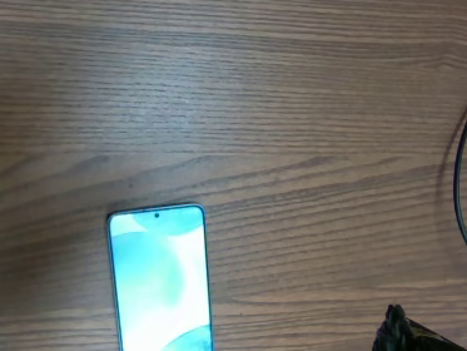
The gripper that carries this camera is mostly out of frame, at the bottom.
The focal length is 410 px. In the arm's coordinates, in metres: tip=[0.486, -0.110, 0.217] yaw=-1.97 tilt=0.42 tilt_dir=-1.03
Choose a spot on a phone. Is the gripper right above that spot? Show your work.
Phone: pixel (155, 235)
Spot straight below the gripper: (112, 199)
Offset right in the picture ≈ 0.031 m
Offset up in the picture ≈ -0.026 m
Picture right, in the arm's axes = (cos(yaw), sin(yaw)) = (cos(-1.97), sin(-1.97)) = (-0.389, -0.921)
Picture up, in the arm's axes = (-sin(yaw), cos(yaw)) = (0.921, -0.389)
Move = offset right × picture right + offset up × picture up = 0.031 × (-0.389, -0.921) + (-0.026) × (0.921, -0.389) = (-0.036, -0.018) m
Goal = tip + move = (0.486, -0.110) + (-0.036, -0.018) = (0.450, -0.128) m
Length of the move = √((-0.036)² + (-0.018)²) = 0.040 m
Lined up (within 0.02 m)? 0.040 ≥ 0.02, so no
